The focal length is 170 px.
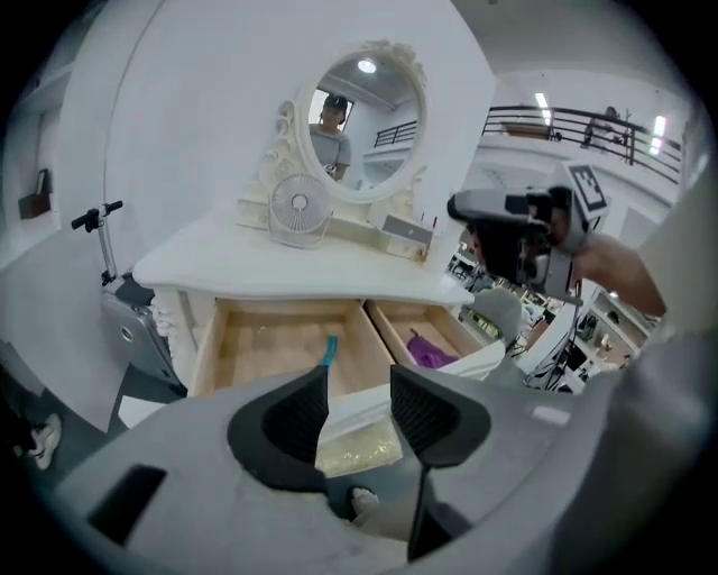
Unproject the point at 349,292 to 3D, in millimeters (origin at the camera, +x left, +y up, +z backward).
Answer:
(21, -18, -358)

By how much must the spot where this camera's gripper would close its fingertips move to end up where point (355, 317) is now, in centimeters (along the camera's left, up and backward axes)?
(1.8, -2.9, -30.4)

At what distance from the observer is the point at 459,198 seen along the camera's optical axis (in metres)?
0.149

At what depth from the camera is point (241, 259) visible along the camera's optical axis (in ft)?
0.998

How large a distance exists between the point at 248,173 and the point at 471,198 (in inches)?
25.67

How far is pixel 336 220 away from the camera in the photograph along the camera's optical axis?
1.868ft

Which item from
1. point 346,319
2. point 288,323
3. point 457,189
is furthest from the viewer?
point 457,189

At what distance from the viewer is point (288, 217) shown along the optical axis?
0.388m

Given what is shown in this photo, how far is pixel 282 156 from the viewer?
1.504 ft

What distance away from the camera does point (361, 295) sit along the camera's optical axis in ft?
1.236

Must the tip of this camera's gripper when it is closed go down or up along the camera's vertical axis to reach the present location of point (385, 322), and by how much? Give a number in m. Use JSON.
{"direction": "down", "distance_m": 0.038}

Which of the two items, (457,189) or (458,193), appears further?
(457,189)

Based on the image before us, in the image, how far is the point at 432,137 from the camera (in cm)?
58.4

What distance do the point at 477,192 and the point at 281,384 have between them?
0.711 ft

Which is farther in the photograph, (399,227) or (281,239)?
(399,227)

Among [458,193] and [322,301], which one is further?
[322,301]

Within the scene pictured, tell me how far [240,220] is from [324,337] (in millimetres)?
424

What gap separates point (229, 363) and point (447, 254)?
0.764m

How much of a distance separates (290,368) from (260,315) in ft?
0.501

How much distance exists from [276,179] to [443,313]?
2.469 ft

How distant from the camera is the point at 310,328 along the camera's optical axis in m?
0.404

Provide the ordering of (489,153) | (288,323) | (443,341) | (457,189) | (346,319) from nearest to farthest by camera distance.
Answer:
1. (288,323)
2. (346,319)
3. (443,341)
4. (457,189)
5. (489,153)

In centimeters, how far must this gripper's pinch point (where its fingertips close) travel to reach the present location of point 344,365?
28.0

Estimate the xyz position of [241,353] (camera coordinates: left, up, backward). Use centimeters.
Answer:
(23.3, -13.7, -28.4)

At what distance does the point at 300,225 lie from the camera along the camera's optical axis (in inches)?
15.82

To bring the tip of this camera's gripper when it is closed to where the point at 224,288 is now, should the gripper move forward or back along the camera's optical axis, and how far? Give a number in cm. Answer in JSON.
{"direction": "forward", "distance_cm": 12.2}

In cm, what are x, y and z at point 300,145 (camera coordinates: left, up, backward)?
(19.6, 46.0, -45.4)
